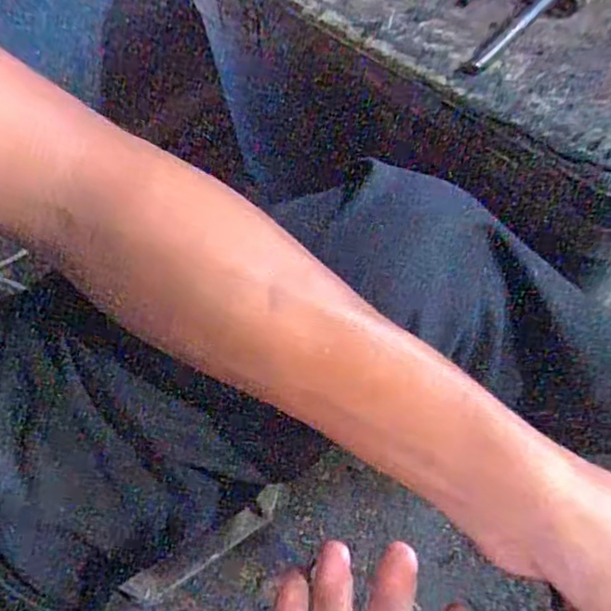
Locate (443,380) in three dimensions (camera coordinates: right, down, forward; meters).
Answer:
(0.054, 0.030, 0.234)

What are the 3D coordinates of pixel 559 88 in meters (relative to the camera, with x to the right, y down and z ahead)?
(0.174, -0.147, 0.421)

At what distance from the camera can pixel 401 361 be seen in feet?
0.778

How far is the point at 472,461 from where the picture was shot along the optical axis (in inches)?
9.03

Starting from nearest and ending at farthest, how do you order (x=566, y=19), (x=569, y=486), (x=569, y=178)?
(x=569, y=486) < (x=569, y=178) < (x=566, y=19)

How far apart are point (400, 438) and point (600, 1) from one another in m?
0.402

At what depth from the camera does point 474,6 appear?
0.481 metres

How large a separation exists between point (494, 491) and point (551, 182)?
0.250 metres

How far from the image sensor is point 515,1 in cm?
47.6

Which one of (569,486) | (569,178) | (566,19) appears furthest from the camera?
(566,19)

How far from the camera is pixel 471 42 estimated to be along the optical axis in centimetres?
45.2

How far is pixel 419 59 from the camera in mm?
447

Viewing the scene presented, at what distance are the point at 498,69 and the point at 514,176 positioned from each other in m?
0.079

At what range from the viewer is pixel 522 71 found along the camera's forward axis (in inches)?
17.05

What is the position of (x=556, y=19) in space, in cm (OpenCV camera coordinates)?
(18.6, -21.0, 45.8)

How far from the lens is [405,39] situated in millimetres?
462

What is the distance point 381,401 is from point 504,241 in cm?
26.8

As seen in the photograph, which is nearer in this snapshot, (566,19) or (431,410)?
(431,410)

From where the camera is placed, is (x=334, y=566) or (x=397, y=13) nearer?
(x=334, y=566)

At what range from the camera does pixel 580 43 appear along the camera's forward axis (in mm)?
448

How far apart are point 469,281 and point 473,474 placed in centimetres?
28.6

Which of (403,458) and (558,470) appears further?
(403,458)

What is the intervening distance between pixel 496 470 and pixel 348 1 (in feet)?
1.338
